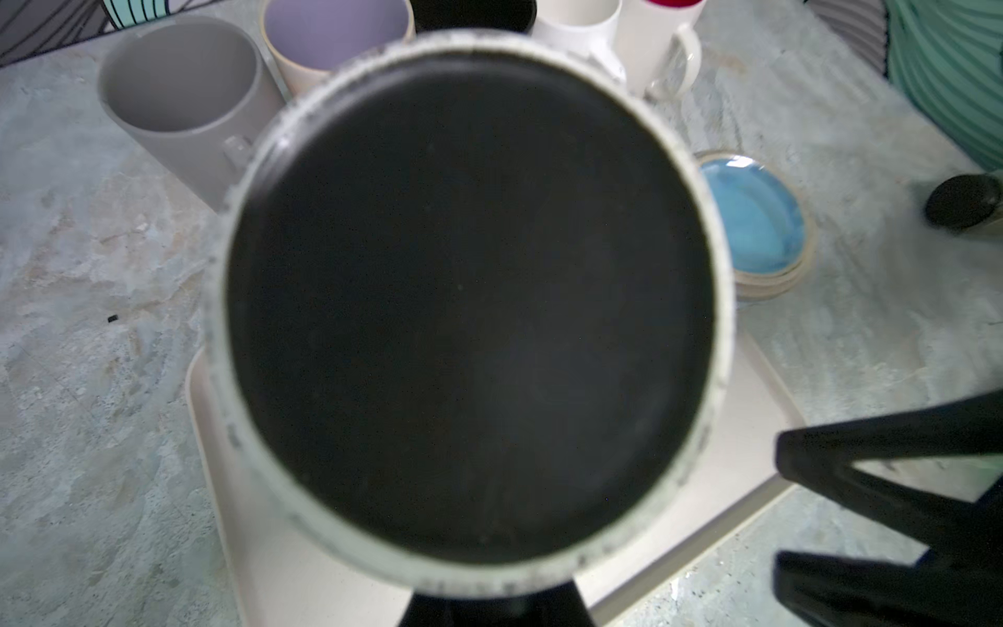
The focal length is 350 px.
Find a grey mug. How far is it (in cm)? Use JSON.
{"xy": [189, 92], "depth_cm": 21.7}
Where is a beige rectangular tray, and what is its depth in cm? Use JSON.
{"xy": [294, 586], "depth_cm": 21.7}
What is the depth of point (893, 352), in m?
0.290
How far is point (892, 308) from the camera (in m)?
0.303
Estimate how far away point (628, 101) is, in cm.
6.1
